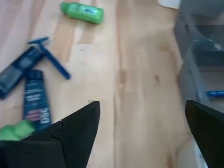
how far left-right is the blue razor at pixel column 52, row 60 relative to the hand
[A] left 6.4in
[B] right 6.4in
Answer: [A]
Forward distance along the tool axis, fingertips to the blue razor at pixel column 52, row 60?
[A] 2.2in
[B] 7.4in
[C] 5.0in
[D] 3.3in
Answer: [B]
